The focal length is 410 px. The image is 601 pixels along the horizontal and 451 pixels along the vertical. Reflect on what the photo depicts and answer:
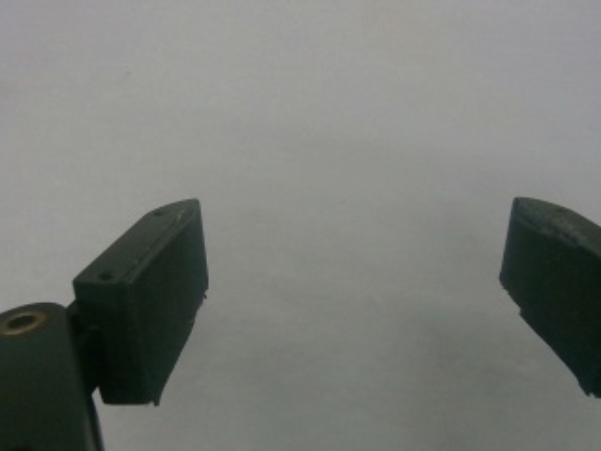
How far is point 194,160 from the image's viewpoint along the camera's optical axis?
0.152m

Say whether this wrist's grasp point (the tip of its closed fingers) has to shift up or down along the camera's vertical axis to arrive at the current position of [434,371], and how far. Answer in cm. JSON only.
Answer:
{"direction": "down", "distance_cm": 3.4}

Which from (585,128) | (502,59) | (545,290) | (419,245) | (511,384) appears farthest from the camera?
(502,59)

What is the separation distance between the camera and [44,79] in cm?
17.6

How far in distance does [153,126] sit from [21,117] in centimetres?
5.2

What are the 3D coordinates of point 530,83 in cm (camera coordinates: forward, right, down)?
(16.7, 9.8, -6.0)

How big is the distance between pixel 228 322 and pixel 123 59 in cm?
13.0

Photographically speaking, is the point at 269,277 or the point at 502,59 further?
the point at 502,59

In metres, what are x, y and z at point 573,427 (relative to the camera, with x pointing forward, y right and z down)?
(0.103, 0.072, 0.053)

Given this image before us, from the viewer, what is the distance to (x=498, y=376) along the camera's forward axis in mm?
110

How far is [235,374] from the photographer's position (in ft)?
0.372

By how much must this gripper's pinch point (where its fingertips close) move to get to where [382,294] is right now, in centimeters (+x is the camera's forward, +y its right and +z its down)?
(1.2, 0.9, 1.4)

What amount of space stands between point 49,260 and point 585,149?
192mm

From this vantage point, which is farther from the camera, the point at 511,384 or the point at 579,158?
the point at 579,158

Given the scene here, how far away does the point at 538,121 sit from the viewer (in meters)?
0.156

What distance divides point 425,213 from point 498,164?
37 mm

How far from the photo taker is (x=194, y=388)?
112 mm

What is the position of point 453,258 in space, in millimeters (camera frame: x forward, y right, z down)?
(128, 49, 11)

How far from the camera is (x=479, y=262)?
127mm

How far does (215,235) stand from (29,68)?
0.395 ft

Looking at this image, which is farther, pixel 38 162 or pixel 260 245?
pixel 38 162

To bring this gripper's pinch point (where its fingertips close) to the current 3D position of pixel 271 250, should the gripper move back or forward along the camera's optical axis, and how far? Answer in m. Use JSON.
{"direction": "forward", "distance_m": 0.021}

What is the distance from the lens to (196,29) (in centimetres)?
19.1

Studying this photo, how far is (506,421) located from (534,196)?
0.076m

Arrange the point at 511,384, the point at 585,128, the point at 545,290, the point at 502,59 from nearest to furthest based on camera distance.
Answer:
the point at 545,290 < the point at 511,384 < the point at 585,128 < the point at 502,59

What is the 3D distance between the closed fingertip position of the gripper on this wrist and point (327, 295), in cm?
2.1

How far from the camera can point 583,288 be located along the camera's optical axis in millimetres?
69
